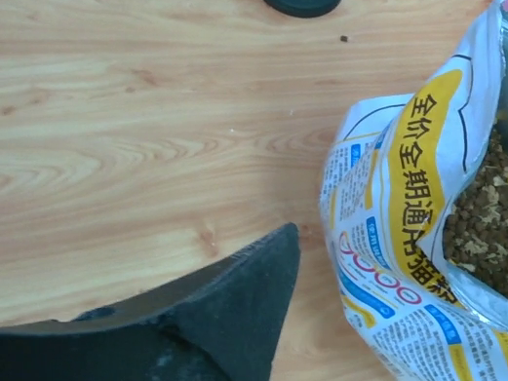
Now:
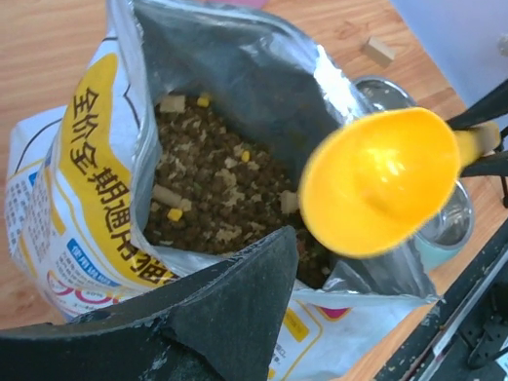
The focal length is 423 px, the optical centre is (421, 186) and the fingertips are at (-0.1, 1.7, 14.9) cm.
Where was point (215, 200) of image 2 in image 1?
[475, 212]
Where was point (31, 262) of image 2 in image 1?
[333, 217]
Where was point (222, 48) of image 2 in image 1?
out of view
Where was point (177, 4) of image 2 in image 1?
out of view
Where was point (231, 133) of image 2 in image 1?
[505, 153]
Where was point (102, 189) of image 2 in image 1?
[410, 185]
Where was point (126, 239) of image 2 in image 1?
[413, 237]
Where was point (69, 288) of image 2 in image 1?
[351, 251]
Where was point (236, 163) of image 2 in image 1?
[502, 183]
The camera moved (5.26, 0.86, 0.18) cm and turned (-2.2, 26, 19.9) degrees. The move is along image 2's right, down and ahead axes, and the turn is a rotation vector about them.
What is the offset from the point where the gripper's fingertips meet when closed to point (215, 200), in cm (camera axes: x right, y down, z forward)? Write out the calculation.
Same point in image 1: (475, 212)
Lens distortion: small
Without the rotation = (475, 212) rotated by (2.2, -26, -19.9) degrees = (285, 210)
Disparity in x = 285 - 215 = 70 px
Pixels from centre = 285 - 421 = -136 px
Depth = (focal length × move right - pixels from centre × move ahead) / disparity = (423 × 5.26 - (-136) × 0.18) / 70 = (2224.98 - (-24.48)) / 70 = 2249.46 / 70 = 32.1 cm
Right of the camera = (x - centre x) × depth / focal length = (215 - 421) × 32.1 / 423 = -15.6 cm
Down from the camera = (y - centre y) × depth / focal length = (200 - 186) × 32.1 / 423 = 1.1 cm
From the fingertips = (right, down, depth) - fingertips = (-15.6, 1.1, 32.1) - (-0.1, 1.7, 14.9) = (-15.5, -0.6, 17.2) cm
Would the fingertips close on that exact spot? no
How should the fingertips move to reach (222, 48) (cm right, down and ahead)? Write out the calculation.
Same point in image 1: out of view, so can't triangulate
Depth by eye ≈ 26.3 cm
Right of the camera ≈ -12.5 cm
Down from the camera ≈ -8.7 cm
From the fingertips = (right, down, depth) - fingertips = (-12.5, -8.7, 26.3) - (-0.1, 1.7, 14.9) = (-12.4, -10.4, 11.4) cm
Would the fingertips close on that exact spot? no
